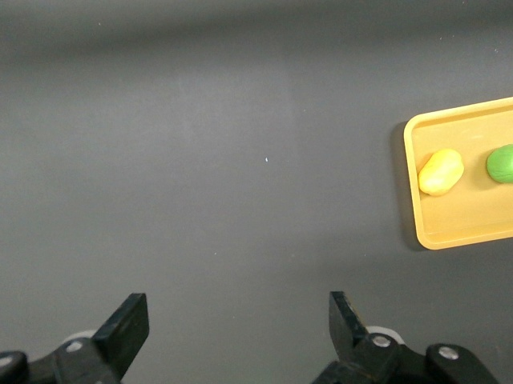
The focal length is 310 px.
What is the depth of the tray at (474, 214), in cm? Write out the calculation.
Real size ~ 25.8 cm
Opposite edges: (457, 108), (474, 242)
Size in the image = sqrt((474 - 457)**2 + (242 - 108)**2) = 135 px
Distance = focal length * real size / size in the image = 310 * 25.8 / 135 = 59.2 cm
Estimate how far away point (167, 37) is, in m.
0.601
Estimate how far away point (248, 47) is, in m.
0.598
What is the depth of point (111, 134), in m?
0.625
